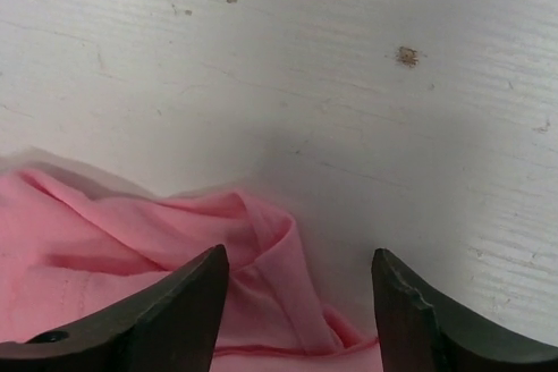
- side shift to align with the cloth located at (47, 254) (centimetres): 8.7 left
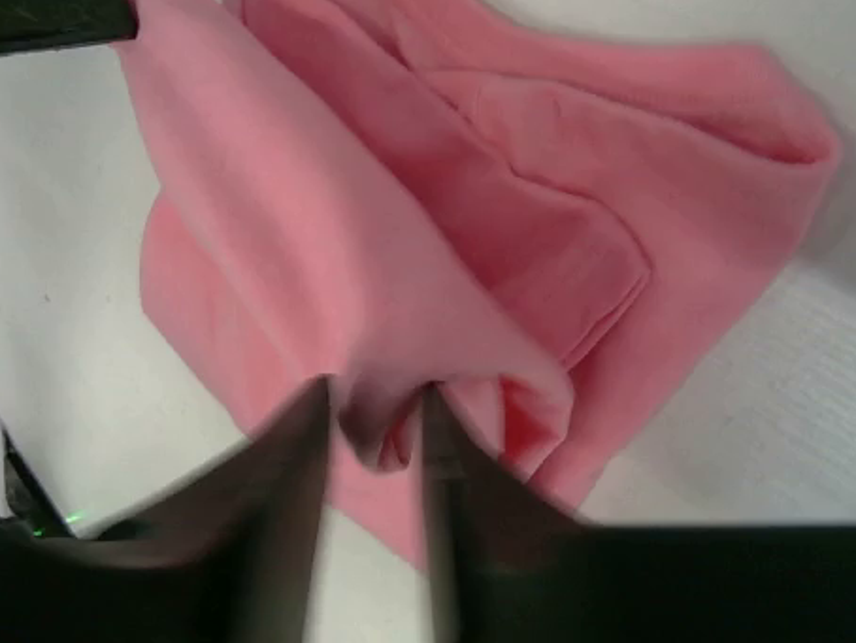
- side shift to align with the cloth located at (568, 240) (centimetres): 5.1 right
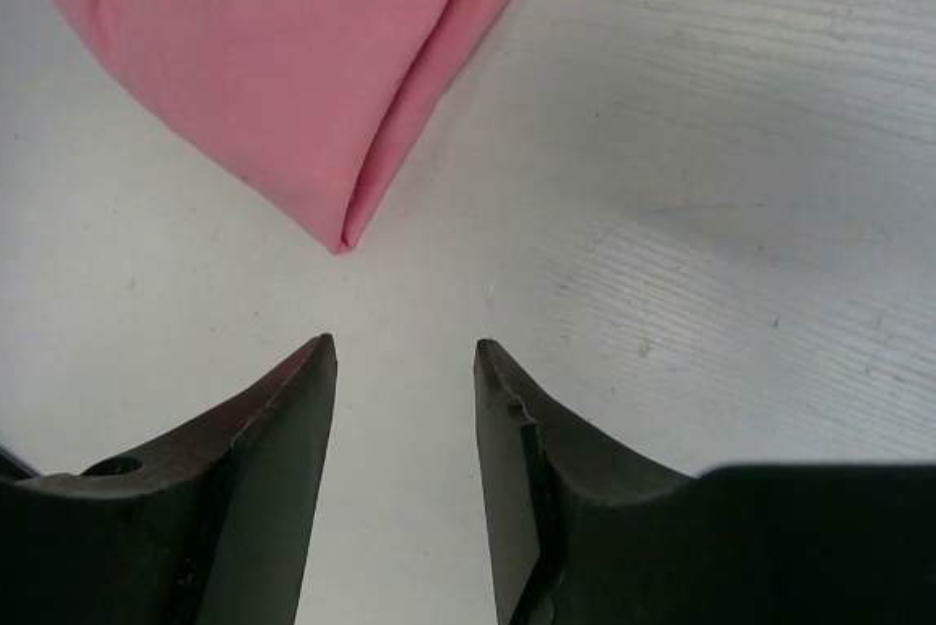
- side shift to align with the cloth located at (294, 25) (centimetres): 5.2 left
